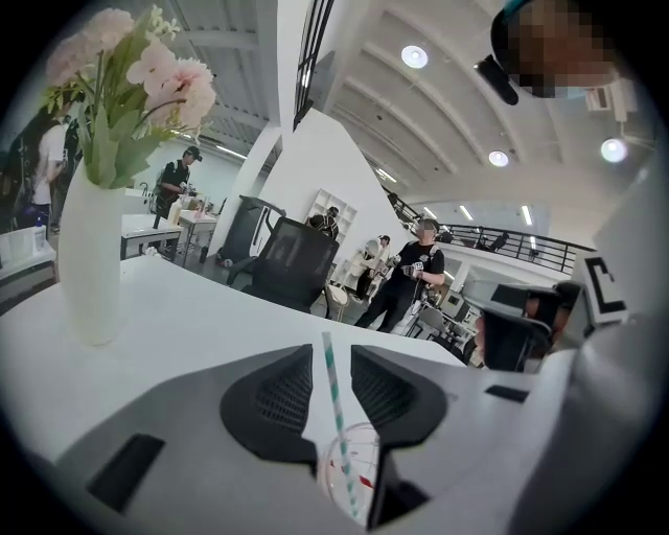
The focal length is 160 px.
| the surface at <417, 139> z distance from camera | 16 feet |
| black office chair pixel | <287, 261> |
